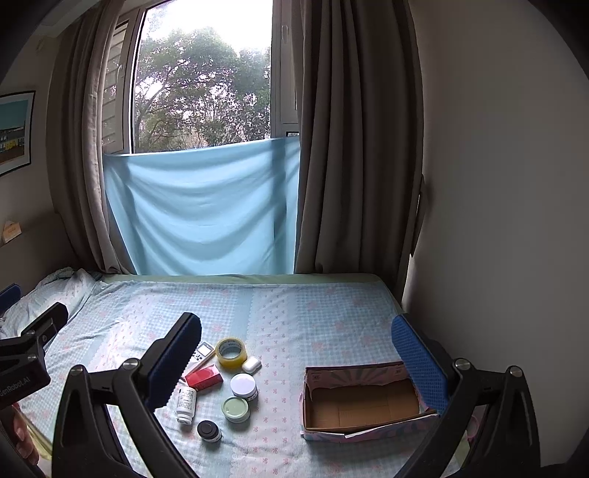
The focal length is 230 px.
The camera's distance to the spot at (250, 63) comes out to 84.5 cm.
The distance from the camera to the spot at (285, 191) is 112.3 cm.
The distance of the spot at (190, 253) from the spot at (131, 285) is about 41.4 cm.
